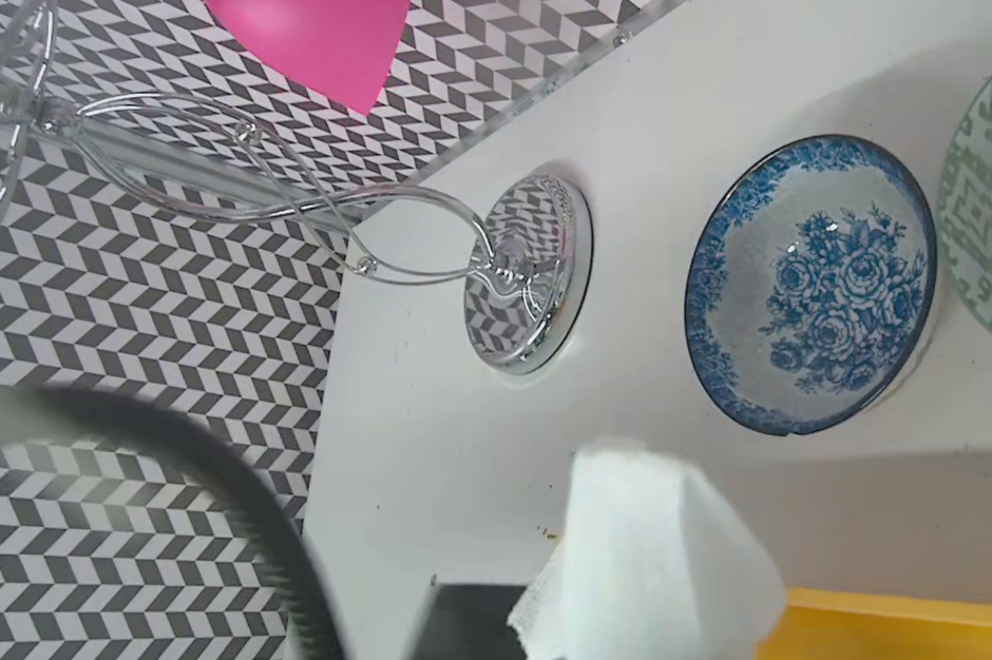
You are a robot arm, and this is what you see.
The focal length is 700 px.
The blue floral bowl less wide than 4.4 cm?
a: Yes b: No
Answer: b
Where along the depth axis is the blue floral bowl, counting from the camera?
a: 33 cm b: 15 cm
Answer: a
